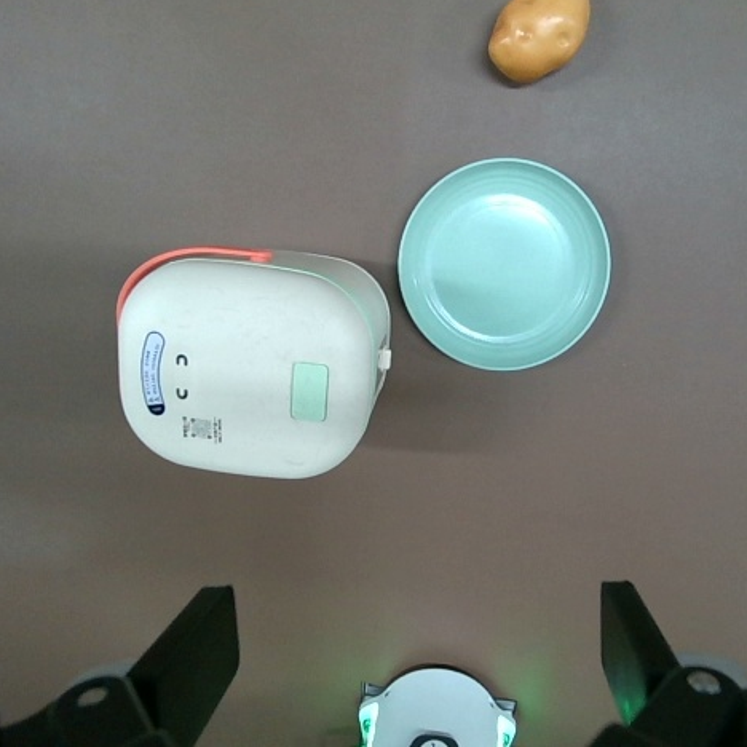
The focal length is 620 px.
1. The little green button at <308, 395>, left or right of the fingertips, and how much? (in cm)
10.4cm to the left
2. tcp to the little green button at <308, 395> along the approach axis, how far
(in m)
about 0.292m
